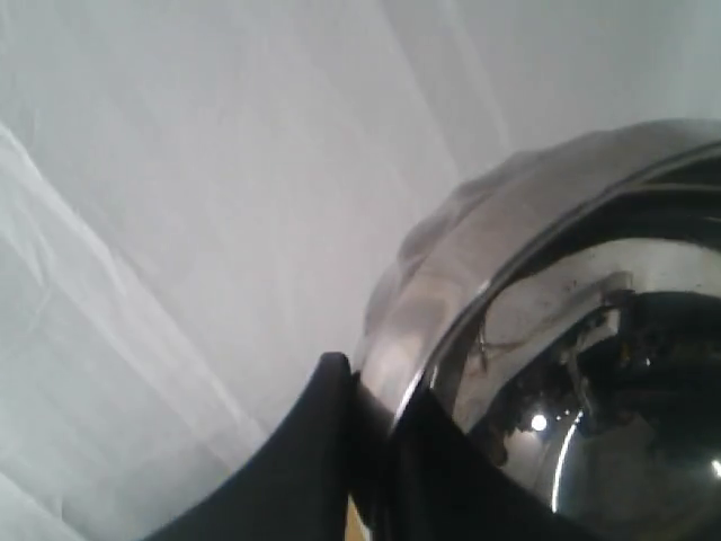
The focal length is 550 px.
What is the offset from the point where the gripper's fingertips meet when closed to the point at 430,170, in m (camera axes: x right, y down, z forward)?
(0.050, -0.085, 0.272)

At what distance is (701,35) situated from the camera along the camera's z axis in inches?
14.02

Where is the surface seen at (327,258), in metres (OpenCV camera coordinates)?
(-0.024, 0.010, 0.426)

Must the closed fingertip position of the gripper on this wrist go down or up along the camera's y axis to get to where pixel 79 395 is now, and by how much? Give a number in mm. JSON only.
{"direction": "down", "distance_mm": 98}

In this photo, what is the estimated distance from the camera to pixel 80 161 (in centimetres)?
38.2

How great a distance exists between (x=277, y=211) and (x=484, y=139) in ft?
0.510

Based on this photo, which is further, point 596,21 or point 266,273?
point 266,273

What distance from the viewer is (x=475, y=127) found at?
37.7 cm

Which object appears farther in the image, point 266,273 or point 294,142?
point 266,273

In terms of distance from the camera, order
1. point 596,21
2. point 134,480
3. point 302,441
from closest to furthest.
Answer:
point 302,441, point 596,21, point 134,480

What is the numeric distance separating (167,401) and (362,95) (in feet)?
1.058

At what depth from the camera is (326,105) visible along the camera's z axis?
366 millimetres

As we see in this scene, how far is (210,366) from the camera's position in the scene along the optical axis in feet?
1.569

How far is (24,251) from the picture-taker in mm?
416

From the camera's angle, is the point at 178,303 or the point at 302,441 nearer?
the point at 302,441

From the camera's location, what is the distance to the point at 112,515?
1.865 feet

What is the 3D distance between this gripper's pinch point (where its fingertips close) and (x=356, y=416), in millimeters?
25

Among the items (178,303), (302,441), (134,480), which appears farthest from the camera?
(134,480)

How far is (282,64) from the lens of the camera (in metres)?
0.353

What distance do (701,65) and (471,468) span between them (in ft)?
1.269

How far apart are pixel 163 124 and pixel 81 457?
1.127 feet

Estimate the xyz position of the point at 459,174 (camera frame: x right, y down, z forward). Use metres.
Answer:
(0.071, -0.051, 0.394)

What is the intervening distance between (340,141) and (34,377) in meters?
0.332

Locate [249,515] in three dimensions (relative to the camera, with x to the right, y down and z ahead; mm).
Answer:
(-12, 31, 63)

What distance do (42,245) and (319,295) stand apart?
20.8 centimetres

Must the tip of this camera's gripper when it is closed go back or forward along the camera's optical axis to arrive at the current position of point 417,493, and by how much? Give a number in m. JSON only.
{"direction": "back", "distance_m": 0.051}

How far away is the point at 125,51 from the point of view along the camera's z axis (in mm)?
345
